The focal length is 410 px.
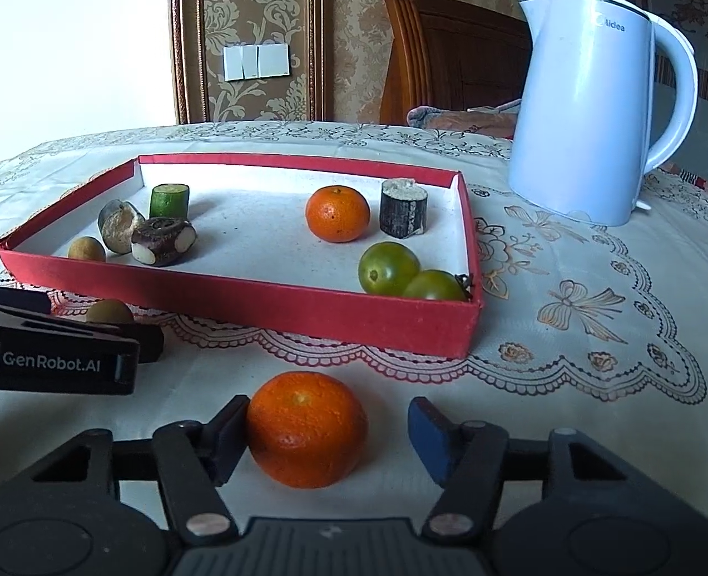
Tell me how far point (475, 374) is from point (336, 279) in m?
0.101

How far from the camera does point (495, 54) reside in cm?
130.9

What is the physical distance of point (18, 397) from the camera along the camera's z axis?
0.153 metres

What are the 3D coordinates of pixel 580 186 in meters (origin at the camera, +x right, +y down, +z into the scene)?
(0.221, -0.100, 0.352)

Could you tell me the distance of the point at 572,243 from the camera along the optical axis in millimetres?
310

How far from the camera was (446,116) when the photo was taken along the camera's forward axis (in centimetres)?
109.2

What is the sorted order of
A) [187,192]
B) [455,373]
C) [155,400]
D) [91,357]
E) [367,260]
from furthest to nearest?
[187,192] > [367,260] > [455,373] > [155,400] > [91,357]

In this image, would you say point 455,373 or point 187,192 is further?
point 187,192

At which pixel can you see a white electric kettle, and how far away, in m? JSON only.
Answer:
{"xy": [587, 108], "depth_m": 0.319}

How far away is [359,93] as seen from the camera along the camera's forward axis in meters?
1.191

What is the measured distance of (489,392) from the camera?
17.9 centimetres

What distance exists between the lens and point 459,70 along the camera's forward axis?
4.000ft

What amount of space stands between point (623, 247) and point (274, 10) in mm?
974

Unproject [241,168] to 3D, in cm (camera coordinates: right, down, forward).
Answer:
(-10.2, -11.0, 36.0)

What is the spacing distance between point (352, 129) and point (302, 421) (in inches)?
21.89

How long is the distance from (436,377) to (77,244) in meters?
0.236

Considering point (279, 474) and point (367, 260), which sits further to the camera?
point (367, 260)

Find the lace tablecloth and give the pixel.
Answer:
(593,342)

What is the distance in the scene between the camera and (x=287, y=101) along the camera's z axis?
3.362 feet

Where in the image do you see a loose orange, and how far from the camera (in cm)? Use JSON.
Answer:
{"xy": [307, 428], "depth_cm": 11.4}
